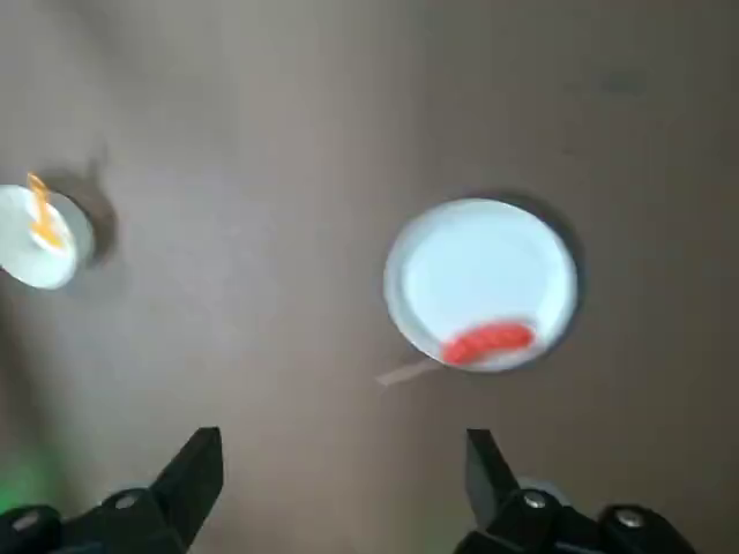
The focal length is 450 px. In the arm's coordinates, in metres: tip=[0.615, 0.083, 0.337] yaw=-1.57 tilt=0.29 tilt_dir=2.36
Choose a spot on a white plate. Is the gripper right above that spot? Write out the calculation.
White plate: at (478, 262)
Spot straight below the gripper: (428, 233)
Error right in the image ≈ 0.053 m
Error up in the image ≈ -0.030 m
Image right, in the arm's axes = (cos(yaw), sin(yaw)) = (cos(-1.57), sin(-1.57)) = (0.001, -1.000)
Image up, in the arm's axes = (-sin(yaw), cos(yaw)) = (1.000, 0.001)
Move = error right × image right + error up × image up = 0.053 × (0.001, -1.000) + (-0.030) × (1.000, 0.001) = (-0.030, -0.053) m
Target = tip + move = (0.615, 0.083) + (-0.030, -0.053) = (0.585, 0.030) m
Length of the move = √((-0.030)² + (-0.053)²) = 0.061 m
Lined up (within 0.02 m)? 0.061 ≥ 0.02, so no
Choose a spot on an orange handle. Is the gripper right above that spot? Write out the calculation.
Orange handle: at (501, 337)
Spot straight below the gripper: (428, 233)
Error right in the image ≈ 0.080 m
Error up in the image ≈ -0.105 m
Image right, in the arm's axes = (cos(yaw), sin(yaw)) = (cos(-1.57), sin(-1.57)) = (0.001, -1.000)
Image up, in the arm's axes = (-sin(yaw), cos(yaw)) = (1.000, 0.001)
Move = error right × image right + error up × image up = 0.080 × (0.001, -1.000) + (-0.105) × (1.000, 0.001) = (-0.105, -0.080) m
Target = tip + move = (0.615, 0.083) + (-0.105, -0.080) = (0.510, 0.003) m
Length of the move = √((-0.105)² + (-0.080)²) = 0.132 m
Lined up (within 0.02 m)? 0.132 ≥ 0.02, so no
